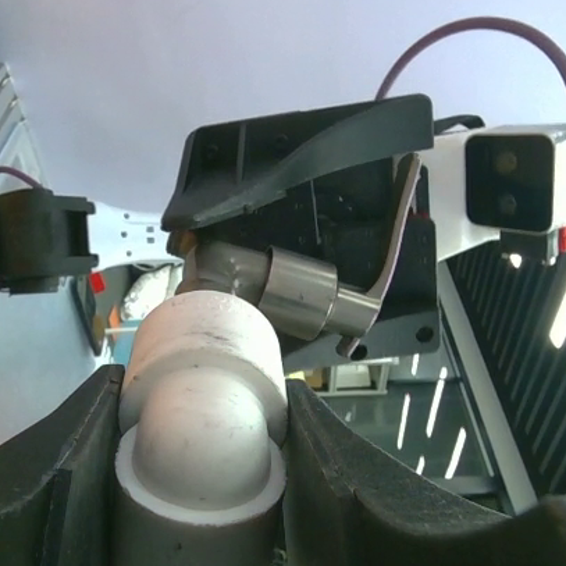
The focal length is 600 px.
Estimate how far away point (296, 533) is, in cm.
10.4
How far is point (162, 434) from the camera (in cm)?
10.7
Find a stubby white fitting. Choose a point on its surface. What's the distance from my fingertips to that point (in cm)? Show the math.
Where the fingertips would meet: pixel (202, 377), depth ~ 14.9 cm
Stubby white fitting: pixel (205, 403), depth ~ 10.9 cm
Forward = object depth - fingertip depth = 10.9 - 14.9 = -4.0 cm
Right of the fingertips ~ 0.1 cm
Down from the fingertips ~ 0.0 cm
Distance = sqrt(forward**2 + right**2 + down**2) = sqrt((-4.0)**2 + 0.1**2 + 0.0**2) = 4.0 cm
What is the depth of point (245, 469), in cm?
10.6
